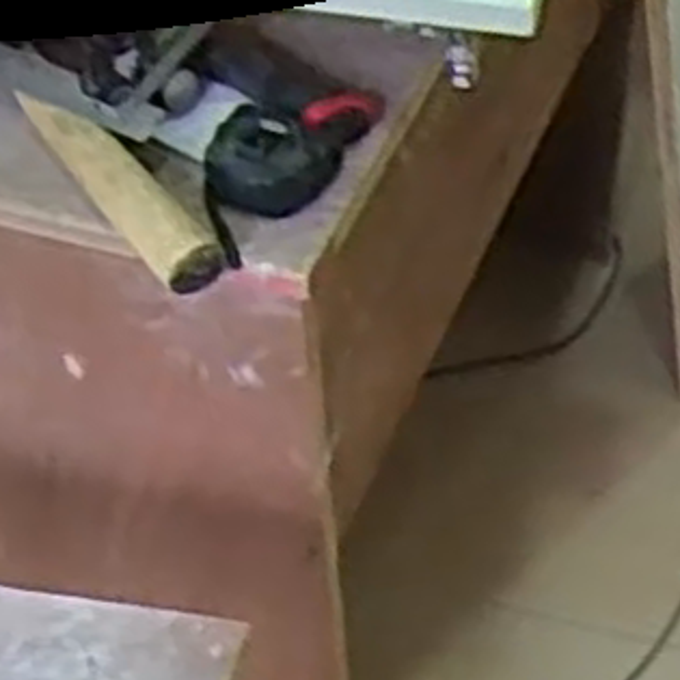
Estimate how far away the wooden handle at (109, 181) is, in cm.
93.1
